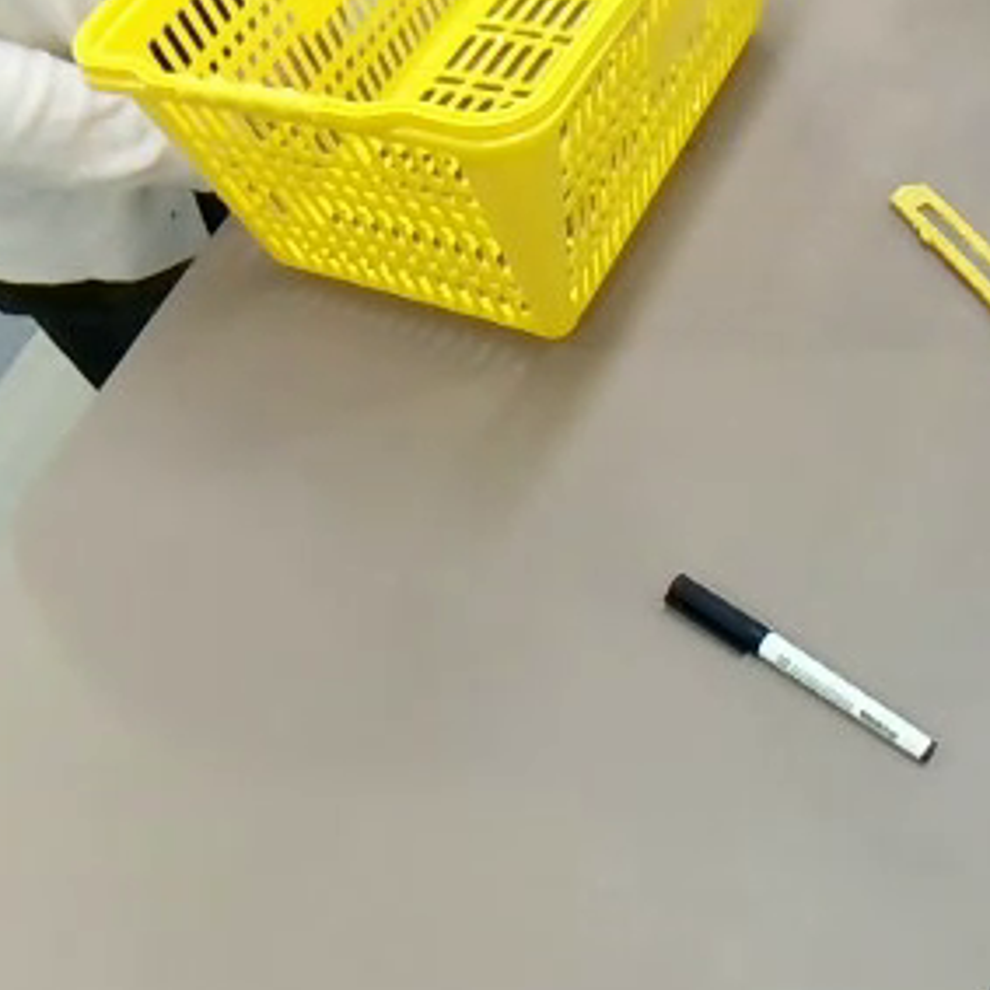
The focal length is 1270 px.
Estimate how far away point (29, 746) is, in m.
0.594
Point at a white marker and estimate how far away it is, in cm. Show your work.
Pixel: (694, 599)
Edges: (670, 584), (929, 757)
Apparent span = sqrt((929 - 670)**2 + (757 - 584)**2) = 311 px
Real span ~ 13.7 cm
Depth = focal length * real span / apparent span = 1270 * 13.7 / 311 = 55.9 cm
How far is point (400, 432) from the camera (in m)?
0.629
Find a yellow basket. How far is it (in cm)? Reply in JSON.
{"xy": [446, 40], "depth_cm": 73.1}
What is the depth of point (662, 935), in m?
0.512
